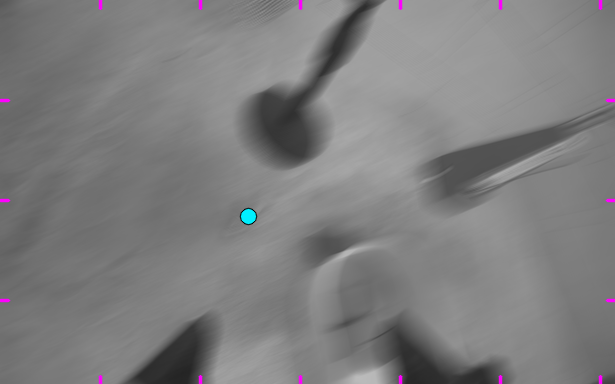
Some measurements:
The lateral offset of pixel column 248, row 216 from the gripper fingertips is 2.2 inches to the left.
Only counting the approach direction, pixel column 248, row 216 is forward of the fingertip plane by 5.5 inches.
